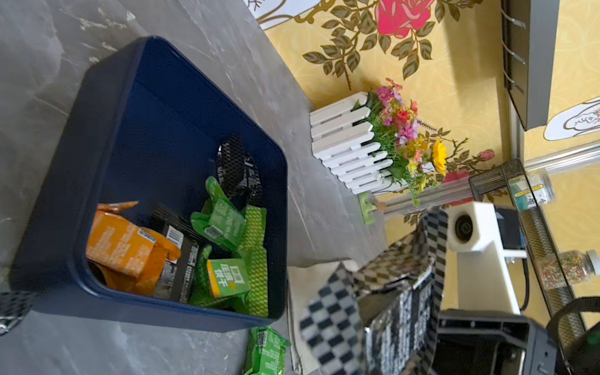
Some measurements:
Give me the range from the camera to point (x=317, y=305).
7.8 centimetres
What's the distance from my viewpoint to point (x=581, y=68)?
59.0 centimetres
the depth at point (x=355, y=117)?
58.6 centimetres
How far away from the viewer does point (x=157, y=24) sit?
36.5 centimetres
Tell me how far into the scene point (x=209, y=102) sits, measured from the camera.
33.7 centimetres
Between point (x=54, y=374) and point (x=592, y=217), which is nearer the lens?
point (x=54, y=374)
